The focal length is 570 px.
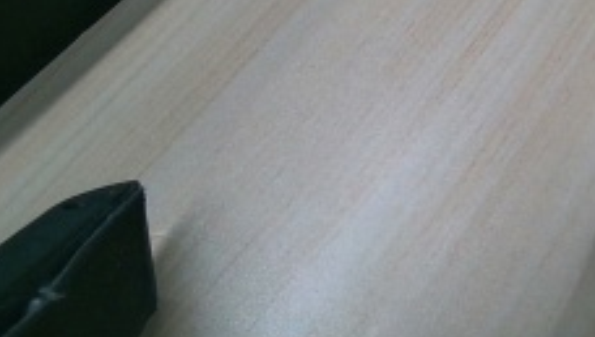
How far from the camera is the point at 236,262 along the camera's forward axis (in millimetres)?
102

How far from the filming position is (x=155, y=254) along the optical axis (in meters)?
0.10

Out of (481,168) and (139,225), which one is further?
(481,168)

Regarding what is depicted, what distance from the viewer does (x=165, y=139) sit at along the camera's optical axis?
11.4 cm

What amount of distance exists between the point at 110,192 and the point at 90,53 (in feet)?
0.18

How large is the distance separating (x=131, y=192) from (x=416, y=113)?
0.188 feet

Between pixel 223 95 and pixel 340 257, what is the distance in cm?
4.2

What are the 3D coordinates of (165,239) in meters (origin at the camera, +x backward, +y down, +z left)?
(-0.105, 0.013, 0.023)

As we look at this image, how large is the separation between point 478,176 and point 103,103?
76 millimetres

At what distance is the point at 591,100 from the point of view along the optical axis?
109 millimetres

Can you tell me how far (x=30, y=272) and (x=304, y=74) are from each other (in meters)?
0.07

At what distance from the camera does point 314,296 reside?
98mm

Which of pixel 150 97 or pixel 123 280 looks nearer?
pixel 123 280

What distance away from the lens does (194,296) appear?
100 mm

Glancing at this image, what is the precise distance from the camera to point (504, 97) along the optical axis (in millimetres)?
111

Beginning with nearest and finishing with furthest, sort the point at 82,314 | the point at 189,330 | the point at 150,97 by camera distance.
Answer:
the point at 82,314 < the point at 189,330 < the point at 150,97

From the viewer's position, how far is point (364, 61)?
11.8cm

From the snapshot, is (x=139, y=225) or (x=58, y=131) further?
(x=58, y=131)

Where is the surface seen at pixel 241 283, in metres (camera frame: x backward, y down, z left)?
(-0.100, 0.020, 0.009)

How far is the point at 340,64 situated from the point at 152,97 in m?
0.04

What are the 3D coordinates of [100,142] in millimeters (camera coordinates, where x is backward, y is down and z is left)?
(-116, -5, 38)

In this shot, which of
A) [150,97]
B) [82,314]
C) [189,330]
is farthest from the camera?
[150,97]

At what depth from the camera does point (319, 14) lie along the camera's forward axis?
125mm
